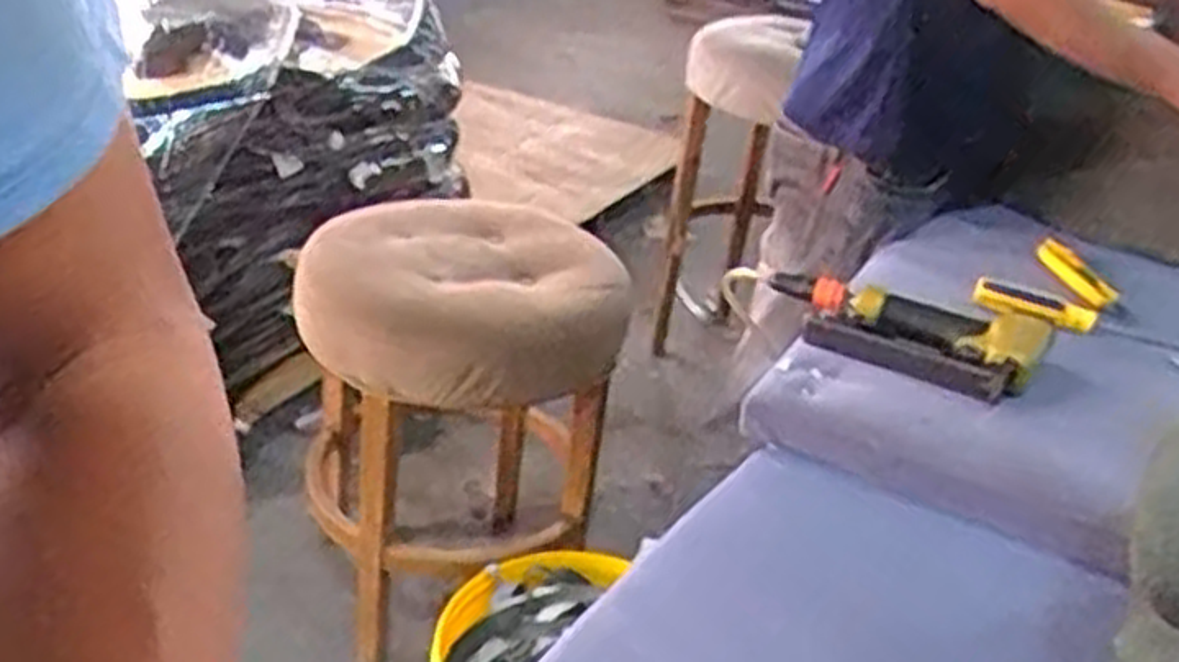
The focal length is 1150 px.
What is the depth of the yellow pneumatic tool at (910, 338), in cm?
107.7
